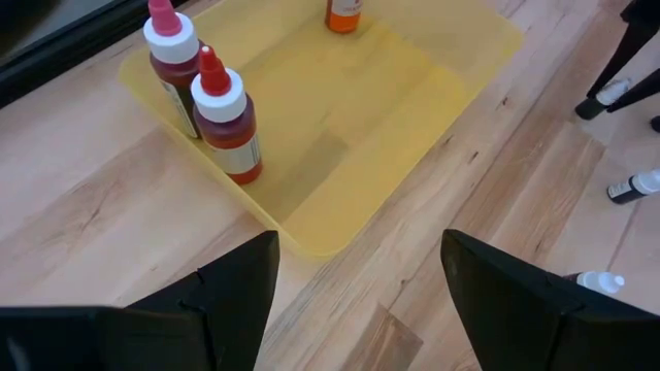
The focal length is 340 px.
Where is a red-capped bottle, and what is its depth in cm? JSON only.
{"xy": [223, 111], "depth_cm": 17.5}
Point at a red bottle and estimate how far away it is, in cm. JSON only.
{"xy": [170, 35], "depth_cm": 18.2}
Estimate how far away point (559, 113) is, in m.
0.330
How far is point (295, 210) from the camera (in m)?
0.256
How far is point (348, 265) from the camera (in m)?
0.245
